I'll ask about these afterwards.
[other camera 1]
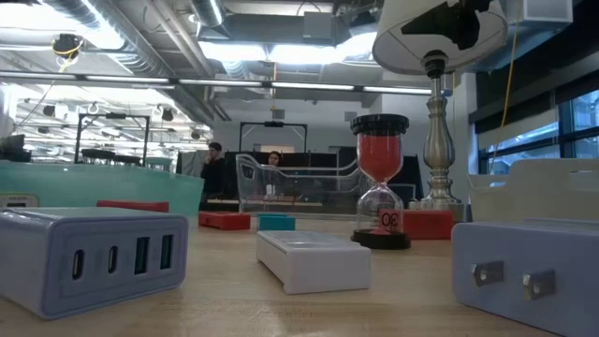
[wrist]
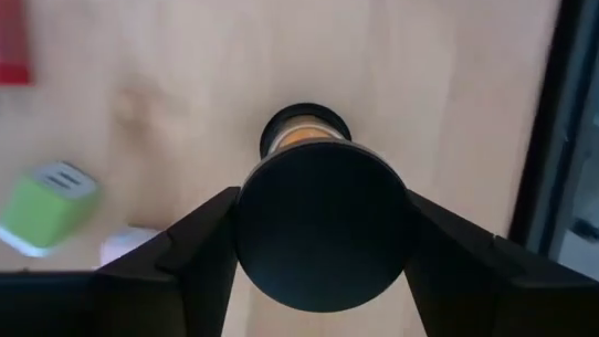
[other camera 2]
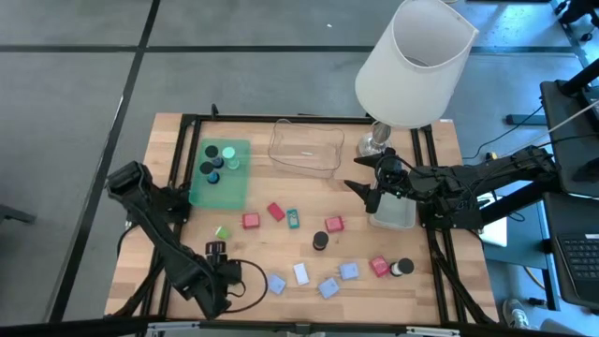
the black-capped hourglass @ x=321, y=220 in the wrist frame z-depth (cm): 9
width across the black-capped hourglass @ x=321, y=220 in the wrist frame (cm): 5
